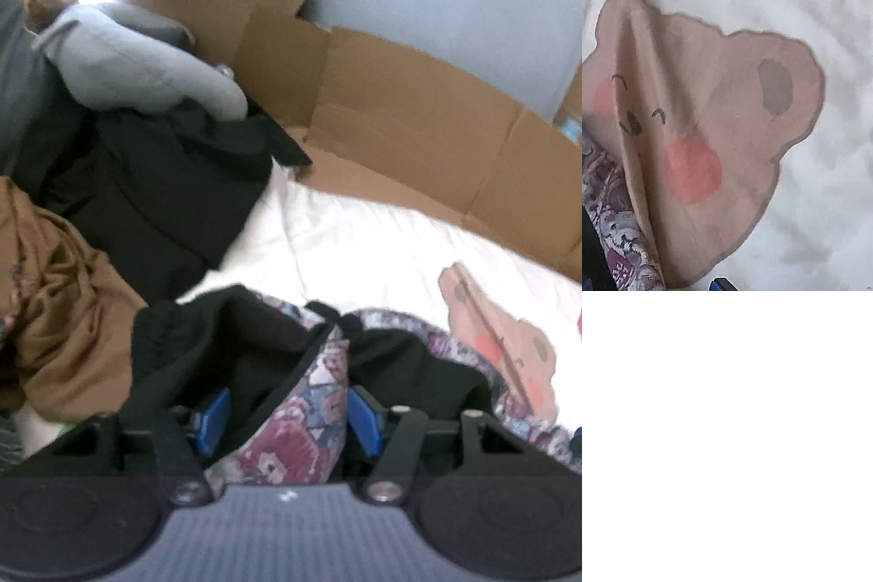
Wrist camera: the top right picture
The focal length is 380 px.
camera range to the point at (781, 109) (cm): 21.6
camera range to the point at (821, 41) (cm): 22.6
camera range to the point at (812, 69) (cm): 22.0
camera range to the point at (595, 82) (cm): 25.9
